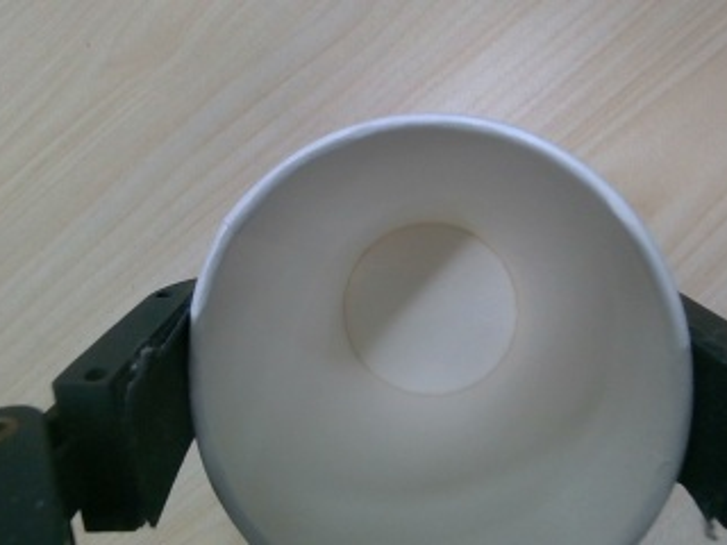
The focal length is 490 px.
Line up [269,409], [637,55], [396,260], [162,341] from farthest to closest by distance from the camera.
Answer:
[637,55], [396,260], [269,409], [162,341]

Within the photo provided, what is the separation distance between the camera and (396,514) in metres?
0.09

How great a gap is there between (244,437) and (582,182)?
0.230 ft

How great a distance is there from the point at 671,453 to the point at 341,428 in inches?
2.37

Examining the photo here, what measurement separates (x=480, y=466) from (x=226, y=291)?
6.1cm

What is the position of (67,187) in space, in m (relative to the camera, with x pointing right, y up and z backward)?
(-0.114, 0.033, -0.187)

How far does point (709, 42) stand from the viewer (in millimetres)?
169

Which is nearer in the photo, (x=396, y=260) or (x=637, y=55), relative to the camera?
(x=396, y=260)

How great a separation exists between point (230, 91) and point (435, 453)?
14.9 cm

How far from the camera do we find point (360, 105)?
7.08 inches

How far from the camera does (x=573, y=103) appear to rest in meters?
0.17

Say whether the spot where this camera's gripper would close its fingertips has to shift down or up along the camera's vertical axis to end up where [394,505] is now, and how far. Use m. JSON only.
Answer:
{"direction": "down", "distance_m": 0.038}

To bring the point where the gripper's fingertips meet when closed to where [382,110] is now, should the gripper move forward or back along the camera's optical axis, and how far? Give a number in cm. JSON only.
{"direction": "forward", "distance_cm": 6.6}

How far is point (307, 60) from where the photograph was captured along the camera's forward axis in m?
0.18

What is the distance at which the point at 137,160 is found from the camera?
0.610 ft

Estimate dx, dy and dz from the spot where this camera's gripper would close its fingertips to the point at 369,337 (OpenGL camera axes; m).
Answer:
(-0.008, -0.011, -0.023)

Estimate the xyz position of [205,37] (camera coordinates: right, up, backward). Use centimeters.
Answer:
(-6.1, 9.1, -18.9)

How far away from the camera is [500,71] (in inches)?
6.92

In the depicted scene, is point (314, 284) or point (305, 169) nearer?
point (305, 169)

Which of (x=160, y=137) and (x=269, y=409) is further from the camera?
(x=160, y=137)

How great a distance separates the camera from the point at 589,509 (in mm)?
79

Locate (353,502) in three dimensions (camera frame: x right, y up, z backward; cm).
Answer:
(-0.2, -4.3, -9.2)

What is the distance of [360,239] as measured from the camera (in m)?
0.12

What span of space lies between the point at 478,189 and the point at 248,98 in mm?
121

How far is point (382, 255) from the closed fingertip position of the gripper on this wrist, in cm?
2.1

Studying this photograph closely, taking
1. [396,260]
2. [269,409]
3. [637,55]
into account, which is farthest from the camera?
[637,55]

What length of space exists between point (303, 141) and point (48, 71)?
10.9 centimetres
